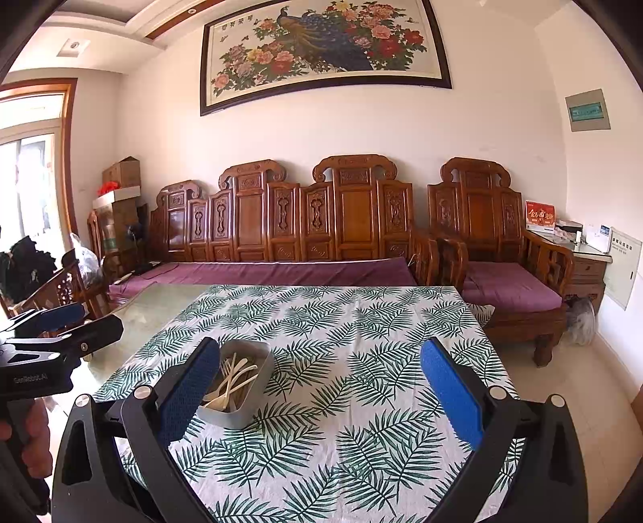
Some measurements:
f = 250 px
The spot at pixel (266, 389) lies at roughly 46 centimeters from the camera.
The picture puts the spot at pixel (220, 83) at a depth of 136 centimeters.
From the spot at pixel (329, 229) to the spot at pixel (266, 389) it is 118 centimeters.
